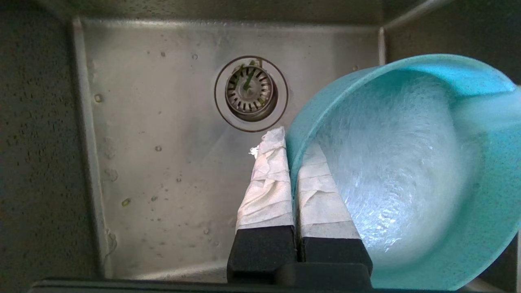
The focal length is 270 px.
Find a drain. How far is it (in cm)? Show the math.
Pixel: (250, 100)
Edge pixels: (251, 56), (251, 131)
Size in pixels = 131 - 56 = 75 px
True size ≈ 11.4 cm
Depth = focal length * true size / size in pixels = 270 * 11.4 / 75 = 41.0 cm
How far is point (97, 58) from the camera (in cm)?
34.5
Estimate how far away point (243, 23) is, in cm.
38.5
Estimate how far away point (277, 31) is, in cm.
40.5
